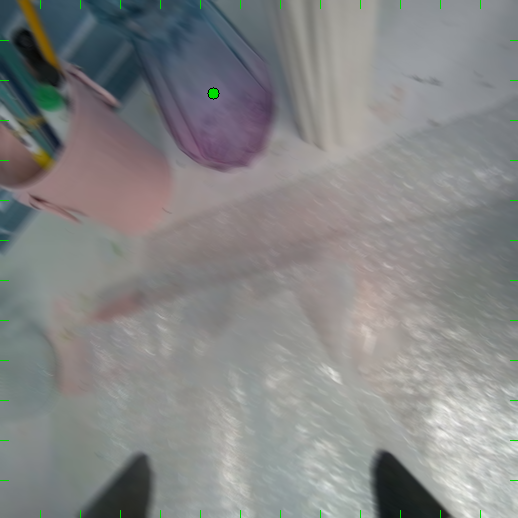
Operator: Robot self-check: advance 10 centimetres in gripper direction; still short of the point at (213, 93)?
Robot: yes
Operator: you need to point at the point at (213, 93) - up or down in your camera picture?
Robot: up
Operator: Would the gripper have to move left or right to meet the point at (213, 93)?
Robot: left
